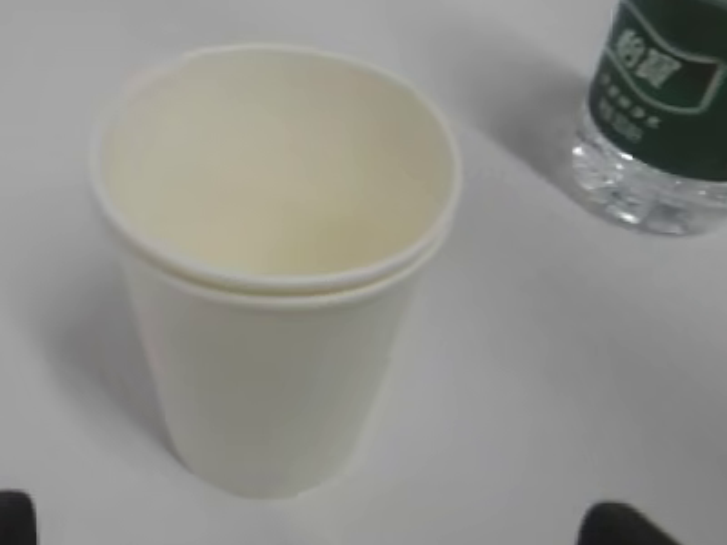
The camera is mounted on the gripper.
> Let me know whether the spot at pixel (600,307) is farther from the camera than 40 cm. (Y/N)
N.
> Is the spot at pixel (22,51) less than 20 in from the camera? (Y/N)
Y.
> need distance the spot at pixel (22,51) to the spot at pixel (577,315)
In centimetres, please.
That's roughly 22.3 cm.
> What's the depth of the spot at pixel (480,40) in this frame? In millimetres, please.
The camera is 363 mm from the spot at pixel (480,40).
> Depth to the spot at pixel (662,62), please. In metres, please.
Around 0.258 m.
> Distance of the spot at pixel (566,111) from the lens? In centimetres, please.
33.6 cm or so.
